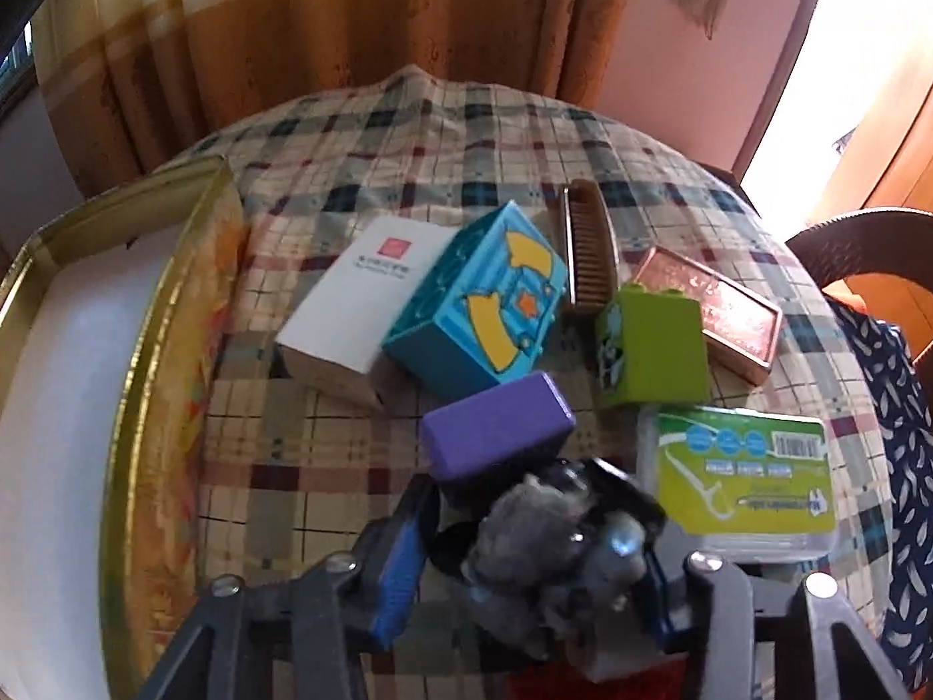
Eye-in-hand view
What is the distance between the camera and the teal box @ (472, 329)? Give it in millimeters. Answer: Approximately 115 mm
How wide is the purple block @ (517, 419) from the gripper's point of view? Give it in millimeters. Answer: Approximately 19 mm
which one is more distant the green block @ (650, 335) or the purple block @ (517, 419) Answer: The green block
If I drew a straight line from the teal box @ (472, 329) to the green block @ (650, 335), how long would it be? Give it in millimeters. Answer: Approximately 57 mm
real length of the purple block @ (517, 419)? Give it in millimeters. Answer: Approximately 38 mm
